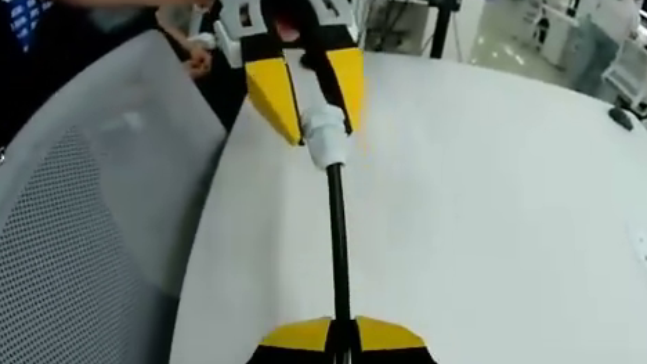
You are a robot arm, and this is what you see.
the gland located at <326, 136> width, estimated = 1.9 cm
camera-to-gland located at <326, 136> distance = 12.8 cm
